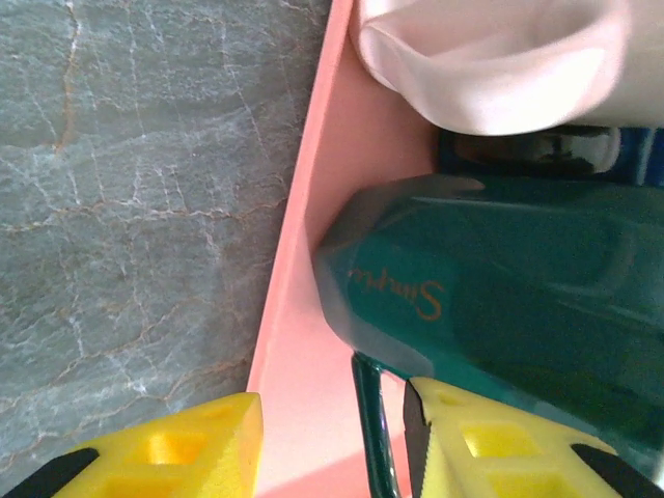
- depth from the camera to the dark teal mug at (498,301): 94 millimetres
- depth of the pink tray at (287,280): 150 millimetres
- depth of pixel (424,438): 68 millimetres
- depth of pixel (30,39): 88 millimetres
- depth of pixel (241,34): 121 millimetres
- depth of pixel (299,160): 142 millimetres
